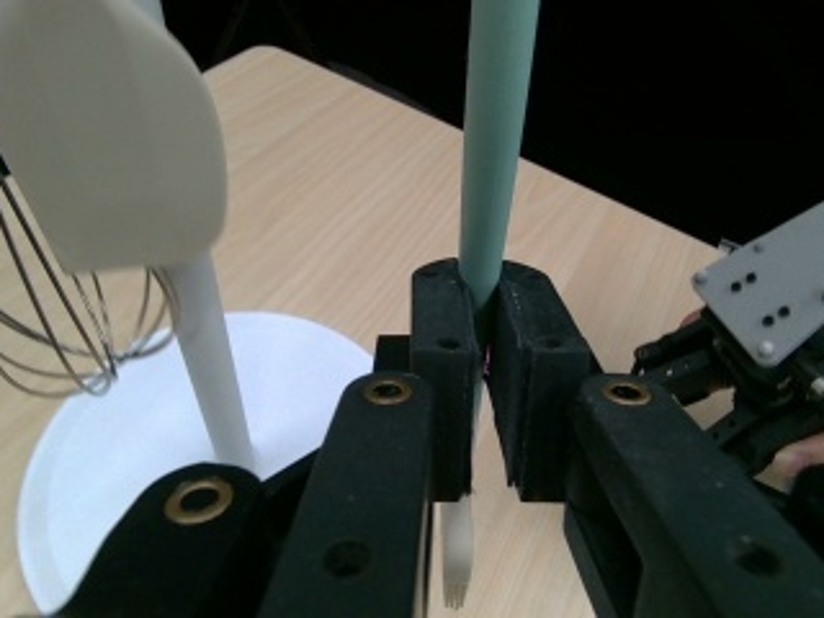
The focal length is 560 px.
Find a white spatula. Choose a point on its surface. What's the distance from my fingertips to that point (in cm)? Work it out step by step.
Where the fingertips would meet: pixel (490, 319), depth ~ 11.2 cm
White spatula: pixel (88, 93), depth ~ 10.5 cm
Forward = object depth - fingertip depth = 10.5 - 11.2 = -0.7 cm
Right of the fingertips ~ -7.6 cm
Down from the fingertips ~ -4.3 cm
Distance = sqrt(forward**2 + right**2 + down**2) = sqrt((-0.7)**2 + (-7.6)**2 + (-4.3)**2) = 8.8 cm
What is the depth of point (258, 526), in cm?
6.1
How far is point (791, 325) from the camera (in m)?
0.231
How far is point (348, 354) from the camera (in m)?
0.366
